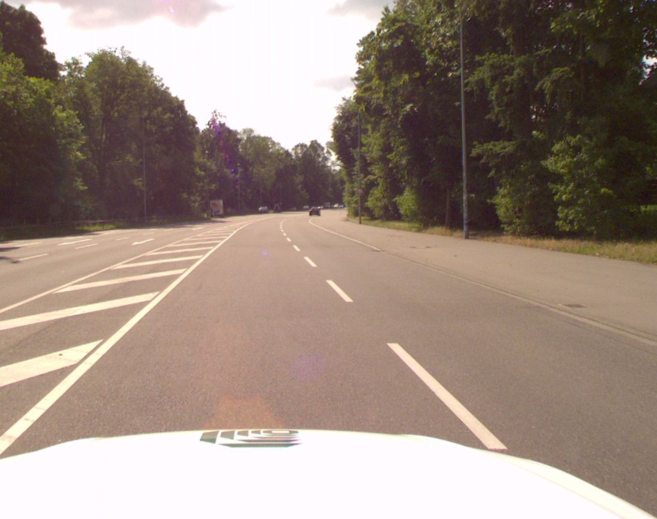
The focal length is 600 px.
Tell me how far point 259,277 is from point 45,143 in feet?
108

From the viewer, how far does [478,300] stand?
10.4 metres

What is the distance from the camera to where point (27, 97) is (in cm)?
3933

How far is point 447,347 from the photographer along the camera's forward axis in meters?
6.86

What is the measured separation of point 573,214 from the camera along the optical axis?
71.9ft

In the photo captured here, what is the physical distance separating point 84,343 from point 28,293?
4402 mm

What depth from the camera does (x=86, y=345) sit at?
637 centimetres

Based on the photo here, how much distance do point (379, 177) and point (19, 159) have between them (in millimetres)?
29980

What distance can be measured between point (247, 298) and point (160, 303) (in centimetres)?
148

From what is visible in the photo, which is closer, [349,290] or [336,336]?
[336,336]

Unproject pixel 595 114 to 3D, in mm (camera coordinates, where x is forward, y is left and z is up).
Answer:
(21959, -8980, 5016)

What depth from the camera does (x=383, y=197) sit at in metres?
55.5

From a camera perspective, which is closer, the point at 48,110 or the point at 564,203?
the point at 564,203

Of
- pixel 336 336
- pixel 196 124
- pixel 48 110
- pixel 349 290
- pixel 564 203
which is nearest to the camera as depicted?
pixel 336 336

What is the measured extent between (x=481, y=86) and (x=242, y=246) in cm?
1533

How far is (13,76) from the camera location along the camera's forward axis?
3893cm

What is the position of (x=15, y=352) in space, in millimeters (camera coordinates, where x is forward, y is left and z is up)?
(6046, 3307, -980)

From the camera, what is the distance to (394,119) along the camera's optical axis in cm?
3628

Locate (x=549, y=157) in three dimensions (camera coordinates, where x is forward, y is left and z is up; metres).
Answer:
(24.58, -8.30, 3.96)

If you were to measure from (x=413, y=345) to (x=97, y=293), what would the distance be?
6078 millimetres

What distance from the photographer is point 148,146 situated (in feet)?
215

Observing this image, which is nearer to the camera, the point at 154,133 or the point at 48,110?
the point at 48,110

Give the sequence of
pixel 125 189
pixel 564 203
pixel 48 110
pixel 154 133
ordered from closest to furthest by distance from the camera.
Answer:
pixel 564 203 < pixel 48 110 < pixel 125 189 < pixel 154 133
